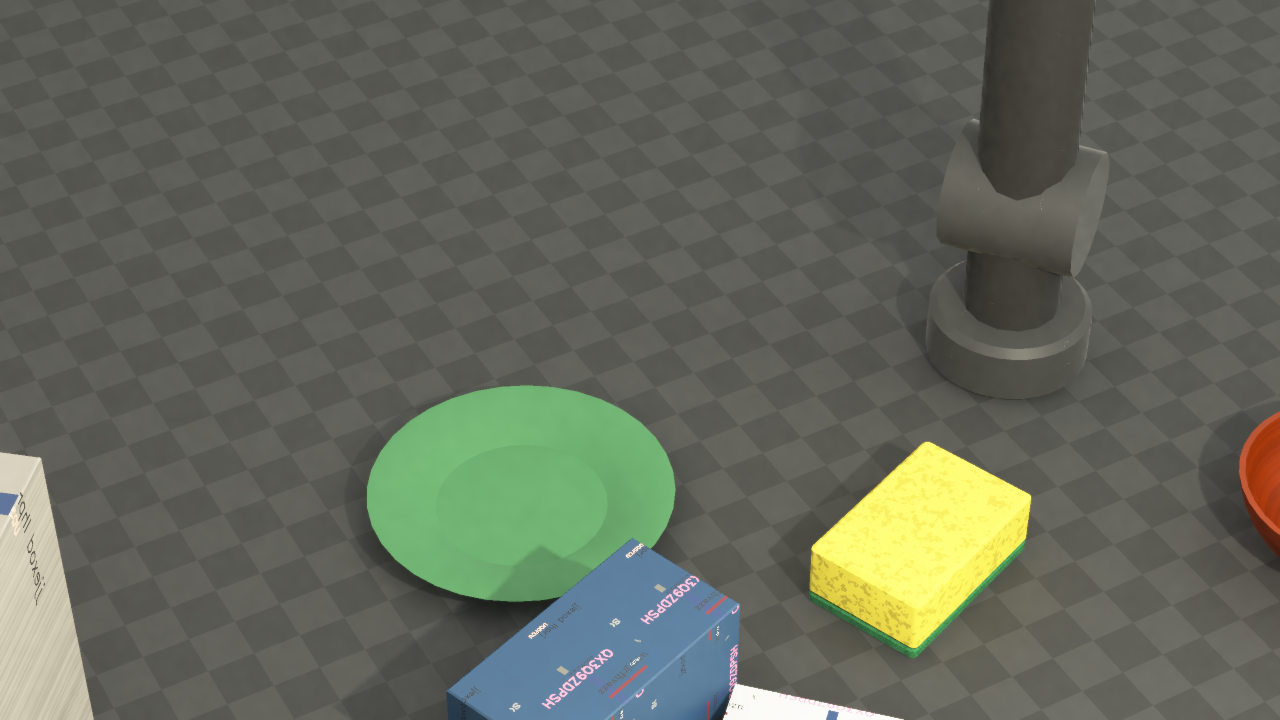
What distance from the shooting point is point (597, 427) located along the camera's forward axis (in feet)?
4.545

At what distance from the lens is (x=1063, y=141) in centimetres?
132.5

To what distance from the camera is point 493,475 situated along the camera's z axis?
137.0 cm

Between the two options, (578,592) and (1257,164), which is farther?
(1257,164)

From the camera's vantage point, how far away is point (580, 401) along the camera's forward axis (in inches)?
54.97

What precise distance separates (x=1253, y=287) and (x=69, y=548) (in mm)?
643

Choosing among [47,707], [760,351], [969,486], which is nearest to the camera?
[47,707]

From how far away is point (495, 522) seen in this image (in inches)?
52.96

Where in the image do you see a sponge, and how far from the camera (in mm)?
[919, 548], 1286 mm

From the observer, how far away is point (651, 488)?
1.351 meters

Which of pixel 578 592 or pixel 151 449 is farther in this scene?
pixel 151 449

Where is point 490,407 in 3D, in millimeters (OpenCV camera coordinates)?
(-76, 24, 1395)

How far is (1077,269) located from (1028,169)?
7.1 cm

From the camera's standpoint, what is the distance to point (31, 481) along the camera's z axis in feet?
3.726

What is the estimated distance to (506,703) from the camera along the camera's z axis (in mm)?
1175

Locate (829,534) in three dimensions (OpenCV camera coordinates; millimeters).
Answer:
(90, 82, 1293)

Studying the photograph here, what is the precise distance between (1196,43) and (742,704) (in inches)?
24.16

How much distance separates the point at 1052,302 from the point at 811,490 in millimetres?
161
